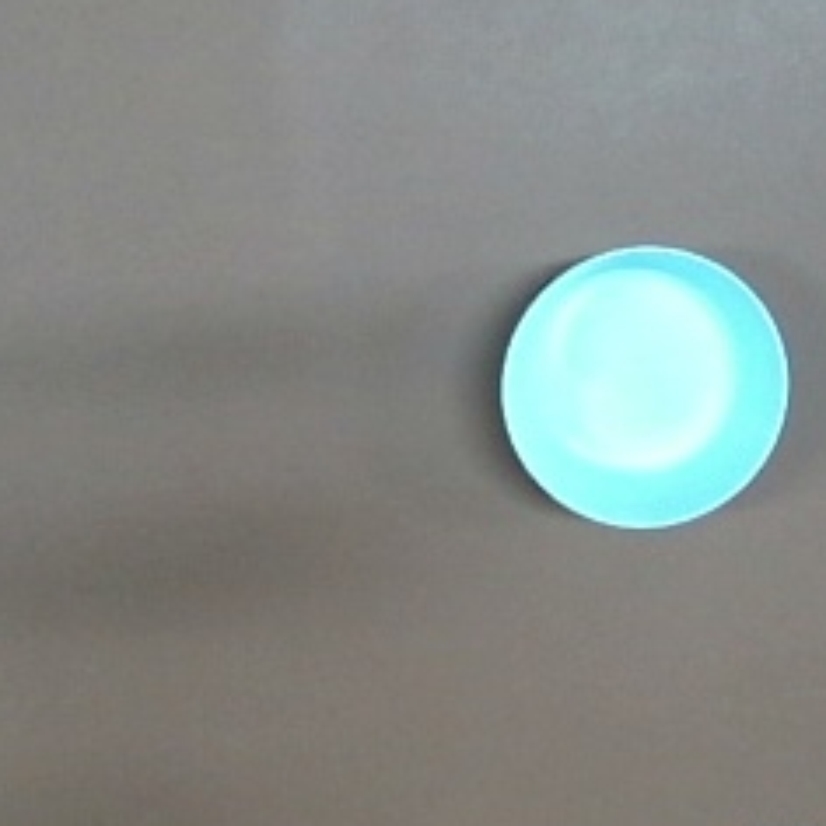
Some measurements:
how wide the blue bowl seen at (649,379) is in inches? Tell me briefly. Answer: 4.8 inches or so.
